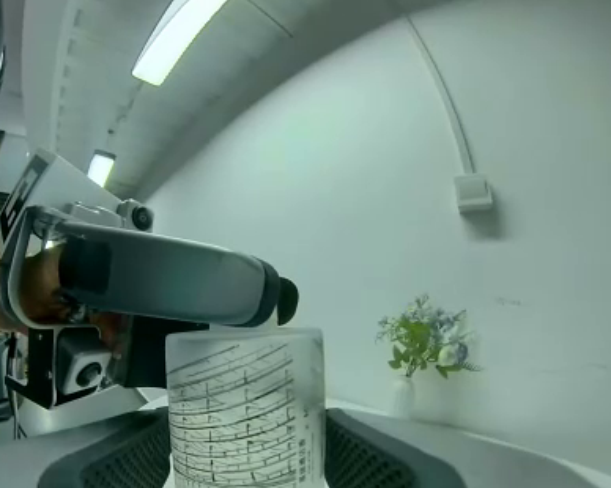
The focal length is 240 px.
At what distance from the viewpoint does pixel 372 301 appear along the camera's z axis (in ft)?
2.507

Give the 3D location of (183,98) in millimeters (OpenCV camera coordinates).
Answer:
(-983, -1346, 1818)

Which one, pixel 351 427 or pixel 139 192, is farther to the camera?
pixel 139 192

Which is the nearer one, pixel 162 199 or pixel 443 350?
pixel 443 350

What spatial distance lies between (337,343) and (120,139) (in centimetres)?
287.3

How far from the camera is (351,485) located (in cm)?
6.6

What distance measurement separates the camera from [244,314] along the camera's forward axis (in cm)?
7.5

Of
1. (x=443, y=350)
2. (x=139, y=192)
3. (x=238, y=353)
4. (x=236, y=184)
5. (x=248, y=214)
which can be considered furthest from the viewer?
(x=139, y=192)

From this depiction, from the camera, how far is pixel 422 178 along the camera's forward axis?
2.502ft

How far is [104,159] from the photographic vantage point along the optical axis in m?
1.789

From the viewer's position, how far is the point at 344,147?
97.4 centimetres

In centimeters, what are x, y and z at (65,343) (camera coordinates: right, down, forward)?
(-11.5, 4.6, 7.1)

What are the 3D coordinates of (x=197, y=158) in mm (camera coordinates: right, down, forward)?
(-847, -742, 1815)

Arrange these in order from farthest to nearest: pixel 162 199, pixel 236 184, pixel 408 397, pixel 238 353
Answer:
pixel 162 199, pixel 236 184, pixel 408 397, pixel 238 353

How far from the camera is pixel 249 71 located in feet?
5.293

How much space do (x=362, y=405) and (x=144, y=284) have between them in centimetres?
82.2

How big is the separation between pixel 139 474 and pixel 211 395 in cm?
4.6

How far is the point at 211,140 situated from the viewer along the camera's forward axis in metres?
1.730

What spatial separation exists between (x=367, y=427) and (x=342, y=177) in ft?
3.066

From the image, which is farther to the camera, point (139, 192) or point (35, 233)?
point (139, 192)

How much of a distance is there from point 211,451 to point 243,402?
3.8 centimetres

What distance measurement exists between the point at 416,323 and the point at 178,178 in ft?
7.189

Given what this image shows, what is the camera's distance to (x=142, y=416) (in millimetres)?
66
